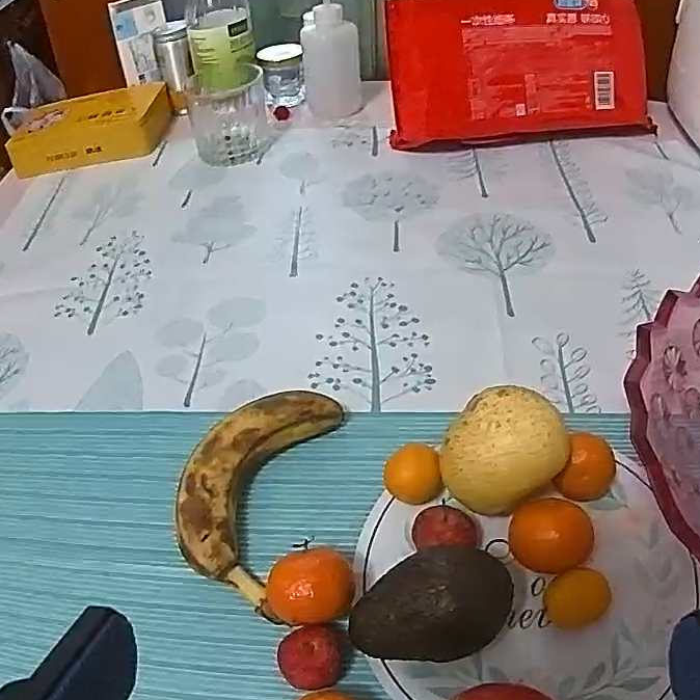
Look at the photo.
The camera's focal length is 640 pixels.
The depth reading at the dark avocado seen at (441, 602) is 29.5 cm.
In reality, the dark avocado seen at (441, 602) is 7.7 cm wide.
